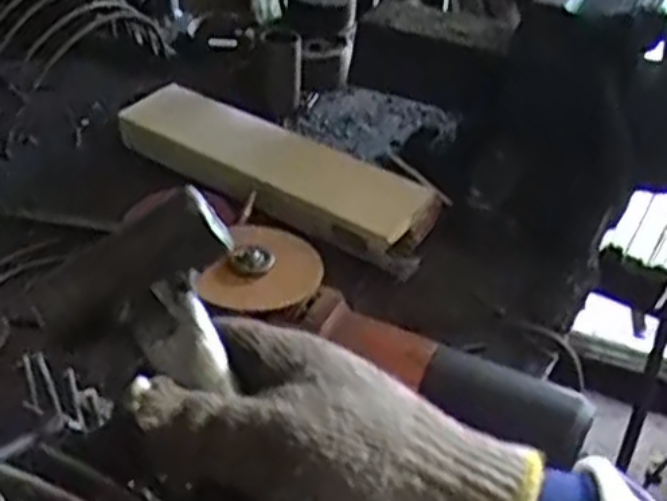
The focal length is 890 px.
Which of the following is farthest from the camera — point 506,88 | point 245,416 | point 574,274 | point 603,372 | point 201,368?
point 603,372

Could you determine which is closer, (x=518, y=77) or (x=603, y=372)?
(x=518, y=77)

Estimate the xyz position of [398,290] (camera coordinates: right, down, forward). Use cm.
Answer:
(5.4, 3.3, 73.1)

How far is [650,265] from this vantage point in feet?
5.082

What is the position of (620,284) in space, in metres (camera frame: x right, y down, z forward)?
(0.510, 0.061, 1.568)

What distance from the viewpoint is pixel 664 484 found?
165.0 centimetres

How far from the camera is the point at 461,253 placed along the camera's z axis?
736 millimetres

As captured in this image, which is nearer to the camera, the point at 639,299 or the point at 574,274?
the point at 574,274

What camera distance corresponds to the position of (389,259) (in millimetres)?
706

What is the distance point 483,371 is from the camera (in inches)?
21.99

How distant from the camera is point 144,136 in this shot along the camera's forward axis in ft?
2.621

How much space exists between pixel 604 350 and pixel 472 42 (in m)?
1.223

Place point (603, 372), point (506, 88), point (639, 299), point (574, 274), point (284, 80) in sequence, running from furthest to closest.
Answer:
point (603, 372) → point (639, 299) → point (284, 80) → point (506, 88) → point (574, 274)

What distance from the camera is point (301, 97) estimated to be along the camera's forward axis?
3.028 feet

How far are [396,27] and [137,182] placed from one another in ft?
0.929

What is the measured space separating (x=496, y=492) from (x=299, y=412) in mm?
68

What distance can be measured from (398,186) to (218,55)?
373mm

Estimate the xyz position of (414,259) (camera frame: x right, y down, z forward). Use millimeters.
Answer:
(64, 7, 699)

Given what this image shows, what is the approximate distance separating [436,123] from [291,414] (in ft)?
2.033

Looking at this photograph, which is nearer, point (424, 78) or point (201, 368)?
point (201, 368)

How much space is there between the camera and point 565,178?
2.523 ft

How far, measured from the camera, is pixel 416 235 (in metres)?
0.720

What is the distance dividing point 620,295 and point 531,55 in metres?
0.952
